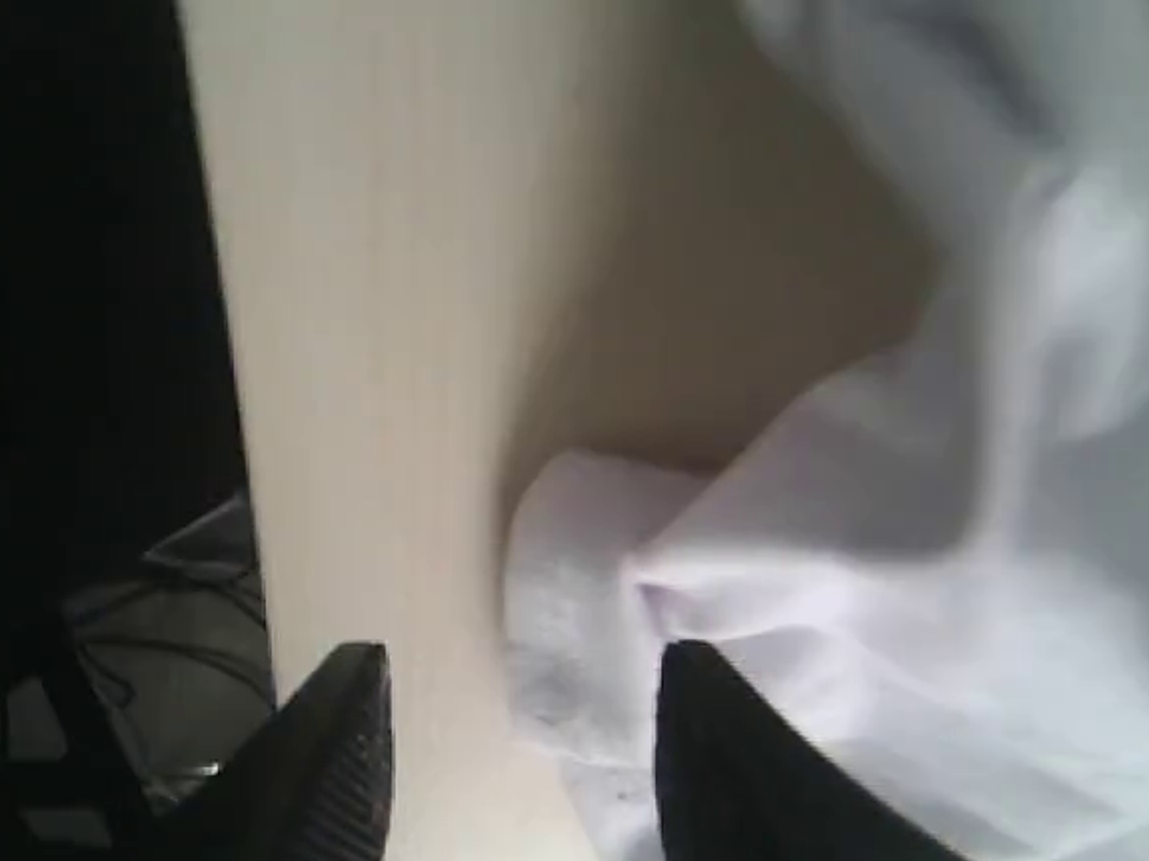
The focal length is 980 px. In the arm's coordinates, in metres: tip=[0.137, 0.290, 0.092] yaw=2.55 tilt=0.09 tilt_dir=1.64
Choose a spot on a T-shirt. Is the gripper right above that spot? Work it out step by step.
T-shirt: pixel (882, 542)
Spot straight below the gripper: (497, 410)
Offset right in the picture ≈ 0.080 m
Offset up in the picture ≈ -0.020 m
Picture right, in the arm's axes = (cos(yaw), sin(yaw)) = (cos(2.55), sin(2.55)) = (-0.830, 0.558)
Picture up, in the arm's axes = (-sin(yaw), cos(yaw)) = (-0.558, -0.830)
Move = offset right × picture right + offset up × picture up = 0.080 × (-0.830, 0.558) + (-0.020) × (-0.558, -0.830) = (-0.055, 0.061) m
Goal = tip + move = (0.137, 0.290) + (-0.055, 0.061) = (0.082, 0.351) m
Length of the move = √((-0.055)² + 0.061²) = 0.082 m
Lined up (within 0.02 m)? 0.082 ≥ 0.02, so no
